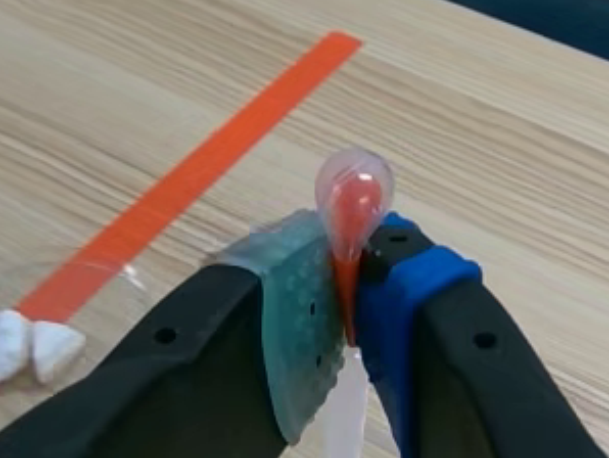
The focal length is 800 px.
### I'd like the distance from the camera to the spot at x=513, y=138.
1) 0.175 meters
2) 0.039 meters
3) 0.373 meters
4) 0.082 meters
3

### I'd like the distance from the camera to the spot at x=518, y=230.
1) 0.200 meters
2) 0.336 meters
2

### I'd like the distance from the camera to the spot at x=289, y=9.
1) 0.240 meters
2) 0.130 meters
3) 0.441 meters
3

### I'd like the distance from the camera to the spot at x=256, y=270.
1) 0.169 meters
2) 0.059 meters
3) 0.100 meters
3

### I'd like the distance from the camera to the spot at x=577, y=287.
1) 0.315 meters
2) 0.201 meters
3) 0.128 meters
1

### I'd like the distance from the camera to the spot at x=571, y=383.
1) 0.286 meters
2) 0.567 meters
1

